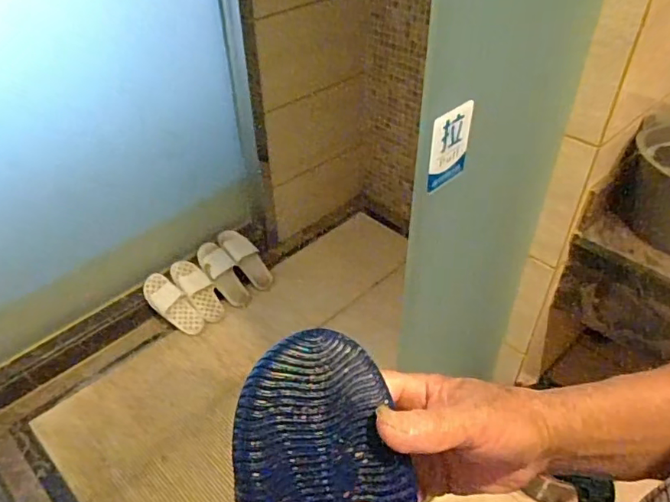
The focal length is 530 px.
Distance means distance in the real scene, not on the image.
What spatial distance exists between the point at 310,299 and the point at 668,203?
1182 mm

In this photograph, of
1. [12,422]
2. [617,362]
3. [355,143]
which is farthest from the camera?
[355,143]

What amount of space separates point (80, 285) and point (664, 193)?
1644 mm

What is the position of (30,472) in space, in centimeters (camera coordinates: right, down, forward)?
(-83.5, 60.8, 146.4)

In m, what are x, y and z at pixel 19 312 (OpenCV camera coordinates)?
(-0.969, 0.189, 1.638)

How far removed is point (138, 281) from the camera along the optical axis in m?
1.814

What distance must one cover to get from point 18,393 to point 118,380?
274 mm

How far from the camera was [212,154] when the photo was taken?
185.4cm

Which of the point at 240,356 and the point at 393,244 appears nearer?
the point at 240,356

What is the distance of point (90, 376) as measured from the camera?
1651 millimetres

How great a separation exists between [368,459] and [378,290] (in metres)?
1.643

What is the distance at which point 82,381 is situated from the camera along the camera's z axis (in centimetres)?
163.9

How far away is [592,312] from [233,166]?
1264 mm

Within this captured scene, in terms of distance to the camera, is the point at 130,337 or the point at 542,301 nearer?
the point at 542,301

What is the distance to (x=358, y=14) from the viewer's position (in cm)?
166.6

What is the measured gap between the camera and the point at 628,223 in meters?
1.107

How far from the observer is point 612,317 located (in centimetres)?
120.9

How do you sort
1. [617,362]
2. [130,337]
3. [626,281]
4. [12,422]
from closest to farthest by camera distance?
1. [626,281]
2. [617,362]
3. [12,422]
4. [130,337]

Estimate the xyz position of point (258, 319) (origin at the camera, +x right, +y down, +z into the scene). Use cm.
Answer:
(-26.6, 23.7, 184.3)

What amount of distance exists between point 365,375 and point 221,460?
1.302 m

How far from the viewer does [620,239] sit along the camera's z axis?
1101 mm

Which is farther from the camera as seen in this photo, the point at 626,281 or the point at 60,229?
the point at 60,229

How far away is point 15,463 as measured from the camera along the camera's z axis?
1471 millimetres
